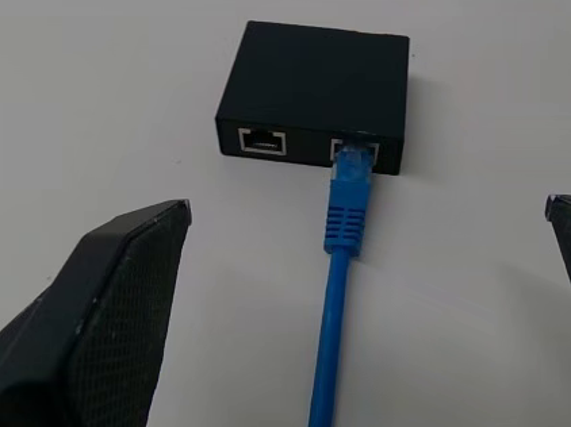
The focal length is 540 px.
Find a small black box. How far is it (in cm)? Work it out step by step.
Position in the image: (309, 89)
Endpoints: (225, 85), (404, 106)
Apparent size = sqrt((404 - 225)^2 + (106 - 85)^2) = 180 px
Actual size: about 5.2 cm
Distance = focal length * actual size / apparent size = 540 * 5.2 / 180 = 15.6 cm
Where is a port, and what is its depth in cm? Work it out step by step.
Position in the image: (257, 141)
Endpoints: (240, 139), (284, 144)
Apparent size = sqrt((284 - 240)^2 + (144 - 139)^2) = 44 px
Actual size: about 1.3 cm
Distance = focal length * actual size / apparent size = 540 * 1.3 / 44 = 16.0 cm
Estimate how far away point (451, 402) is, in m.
0.117
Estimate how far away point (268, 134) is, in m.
0.152
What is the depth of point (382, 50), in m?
0.167
